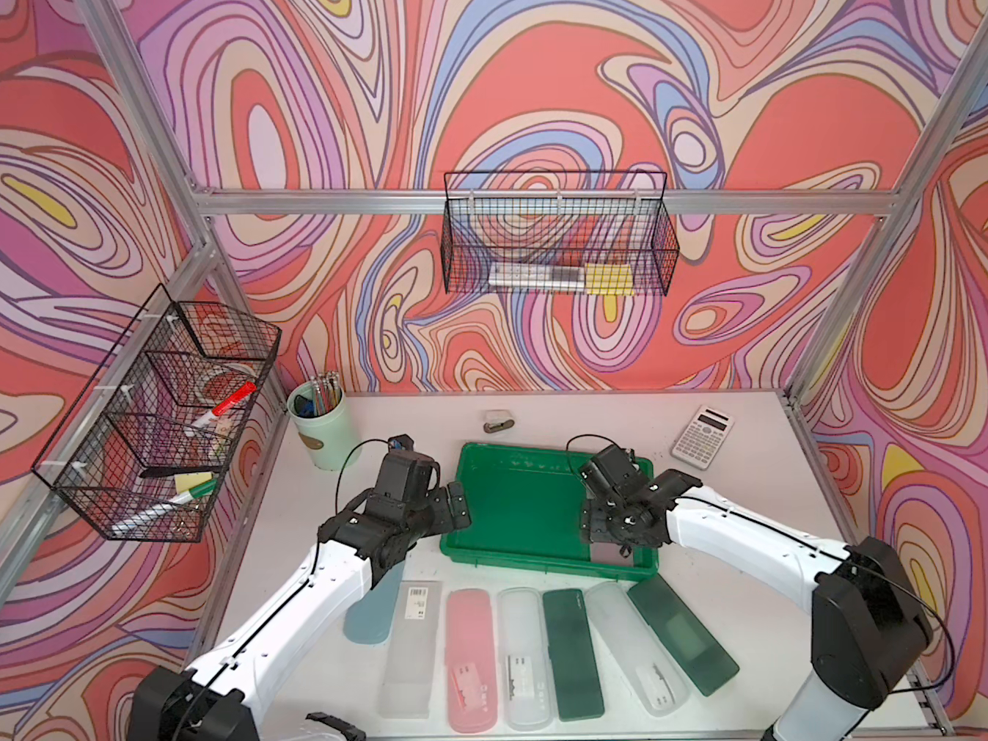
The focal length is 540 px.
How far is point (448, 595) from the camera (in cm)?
92.9
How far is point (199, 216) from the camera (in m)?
0.906
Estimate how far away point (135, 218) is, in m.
0.800
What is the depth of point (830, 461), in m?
1.149
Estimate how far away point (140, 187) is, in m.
0.808
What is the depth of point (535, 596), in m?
0.907
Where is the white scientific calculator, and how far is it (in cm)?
(699, 442), 112.2 cm
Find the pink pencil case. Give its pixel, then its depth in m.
(471, 614), 0.906 m
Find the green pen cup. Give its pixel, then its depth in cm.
(320, 414), 99.7 cm
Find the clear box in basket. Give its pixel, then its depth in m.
(568, 277), 0.838 m
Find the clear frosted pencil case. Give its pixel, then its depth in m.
(408, 687), 0.835 m
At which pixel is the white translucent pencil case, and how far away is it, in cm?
(526, 696), 81.1 cm
